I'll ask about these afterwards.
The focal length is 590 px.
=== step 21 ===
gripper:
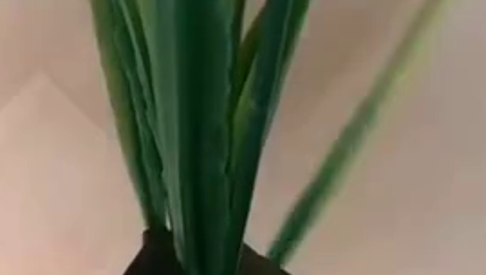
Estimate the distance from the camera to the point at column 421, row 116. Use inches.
5.2 in

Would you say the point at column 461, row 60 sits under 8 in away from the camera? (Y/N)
Y

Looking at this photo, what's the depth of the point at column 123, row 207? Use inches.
5.3 in

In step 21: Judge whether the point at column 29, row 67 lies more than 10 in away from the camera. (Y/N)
N

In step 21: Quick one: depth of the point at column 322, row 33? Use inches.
4.9 in

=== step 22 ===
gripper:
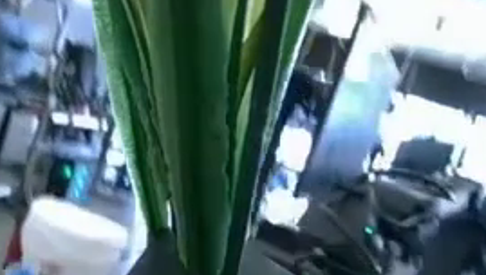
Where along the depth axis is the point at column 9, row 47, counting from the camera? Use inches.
183.0 in

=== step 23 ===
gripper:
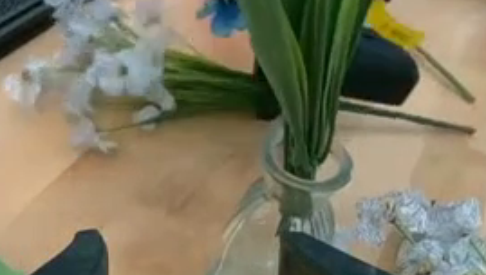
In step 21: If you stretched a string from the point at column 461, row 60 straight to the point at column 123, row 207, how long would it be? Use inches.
3.1 in

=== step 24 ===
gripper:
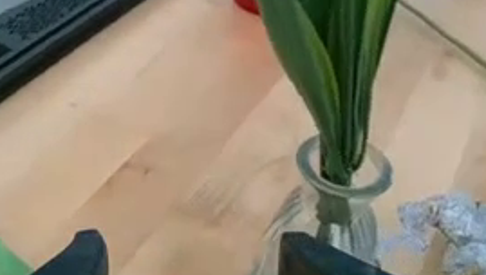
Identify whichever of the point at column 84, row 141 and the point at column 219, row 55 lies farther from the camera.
the point at column 219, row 55

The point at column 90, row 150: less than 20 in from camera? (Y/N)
Y

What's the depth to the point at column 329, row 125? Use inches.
8.3 in

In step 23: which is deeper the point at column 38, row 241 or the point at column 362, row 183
the point at column 362, row 183

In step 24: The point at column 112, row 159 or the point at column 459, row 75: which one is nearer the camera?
the point at column 112, row 159

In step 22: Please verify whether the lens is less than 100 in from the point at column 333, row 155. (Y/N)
Y

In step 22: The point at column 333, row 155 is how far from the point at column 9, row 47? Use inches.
156.1 in

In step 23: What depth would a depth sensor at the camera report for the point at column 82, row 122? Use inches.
14.9 in

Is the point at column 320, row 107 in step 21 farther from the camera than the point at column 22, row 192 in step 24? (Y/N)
N

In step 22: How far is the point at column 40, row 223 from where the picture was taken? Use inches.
97.1 in

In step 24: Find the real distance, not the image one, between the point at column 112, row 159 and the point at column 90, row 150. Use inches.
0.7 in

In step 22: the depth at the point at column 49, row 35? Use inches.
187.4 in

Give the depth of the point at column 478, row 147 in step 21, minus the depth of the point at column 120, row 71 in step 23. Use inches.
-9.3 in

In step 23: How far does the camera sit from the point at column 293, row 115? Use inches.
8.0 in

